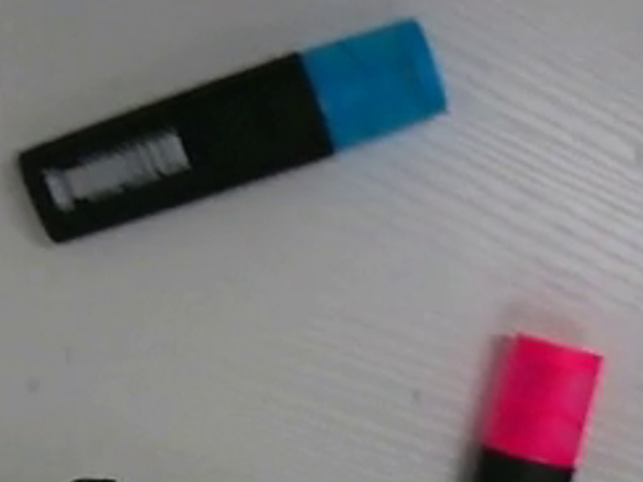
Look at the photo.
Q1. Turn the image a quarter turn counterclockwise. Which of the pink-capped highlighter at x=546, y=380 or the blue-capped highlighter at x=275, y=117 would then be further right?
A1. The pink-capped highlighter.

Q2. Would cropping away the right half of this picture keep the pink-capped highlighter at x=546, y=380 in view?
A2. No.

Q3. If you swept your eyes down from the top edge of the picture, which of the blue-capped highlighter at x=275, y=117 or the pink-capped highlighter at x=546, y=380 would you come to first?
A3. The blue-capped highlighter.

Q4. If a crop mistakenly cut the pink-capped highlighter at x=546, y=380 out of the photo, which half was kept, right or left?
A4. Left.

